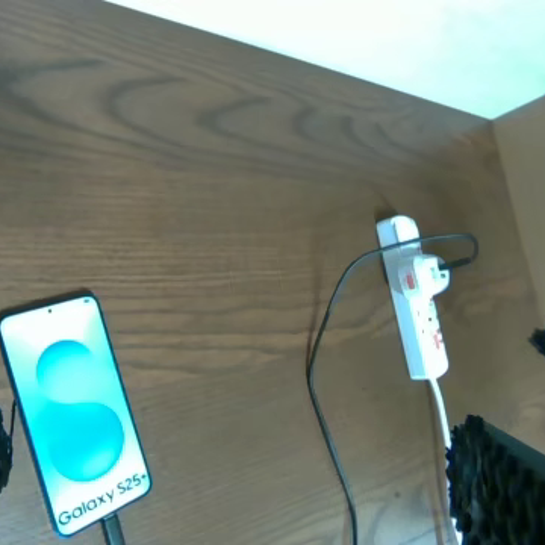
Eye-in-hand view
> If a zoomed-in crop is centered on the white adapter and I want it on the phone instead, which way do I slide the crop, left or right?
Left.
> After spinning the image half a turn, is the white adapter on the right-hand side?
No.
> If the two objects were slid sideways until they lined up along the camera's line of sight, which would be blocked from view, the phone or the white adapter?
The white adapter.
